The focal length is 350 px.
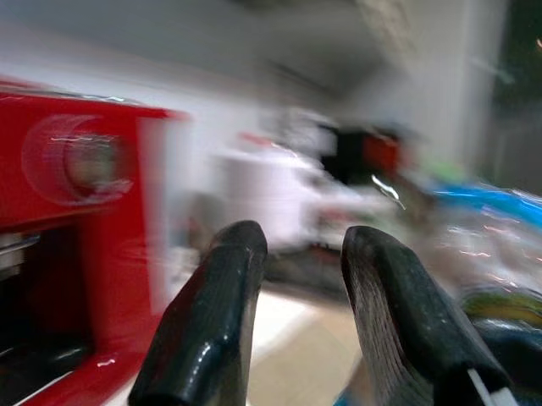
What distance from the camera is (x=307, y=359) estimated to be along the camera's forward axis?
374 millimetres

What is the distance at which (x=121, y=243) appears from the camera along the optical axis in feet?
1.051

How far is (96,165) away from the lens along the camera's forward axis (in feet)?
0.919

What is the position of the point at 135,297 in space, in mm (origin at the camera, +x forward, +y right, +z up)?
(342, -143, -96)

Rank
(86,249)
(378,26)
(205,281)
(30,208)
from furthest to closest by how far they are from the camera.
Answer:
(378,26) → (86,249) → (30,208) → (205,281)

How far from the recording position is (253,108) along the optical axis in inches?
37.88

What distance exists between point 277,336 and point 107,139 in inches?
11.62

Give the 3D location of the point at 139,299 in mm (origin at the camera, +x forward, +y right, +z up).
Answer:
(347, -141, -100)

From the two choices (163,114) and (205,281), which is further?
(163,114)

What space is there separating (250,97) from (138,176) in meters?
0.671

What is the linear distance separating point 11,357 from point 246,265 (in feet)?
1.185

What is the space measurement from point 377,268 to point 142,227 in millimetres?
310

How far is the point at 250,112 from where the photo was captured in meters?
0.947

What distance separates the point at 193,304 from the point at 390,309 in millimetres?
36

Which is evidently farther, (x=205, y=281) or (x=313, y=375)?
(x=313, y=375)

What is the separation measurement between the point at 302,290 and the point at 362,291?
18.74 inches

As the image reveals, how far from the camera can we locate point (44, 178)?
0.245 m

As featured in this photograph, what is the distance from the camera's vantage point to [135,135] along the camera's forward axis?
31.4cm

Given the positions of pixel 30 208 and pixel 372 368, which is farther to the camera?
pixel 30 208

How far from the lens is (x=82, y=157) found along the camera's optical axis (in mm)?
268

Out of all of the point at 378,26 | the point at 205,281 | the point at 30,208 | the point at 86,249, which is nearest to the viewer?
the point at 205,281

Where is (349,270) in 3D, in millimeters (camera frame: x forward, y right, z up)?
(97, 20, -19)

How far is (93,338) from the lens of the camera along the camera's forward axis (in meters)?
0.321
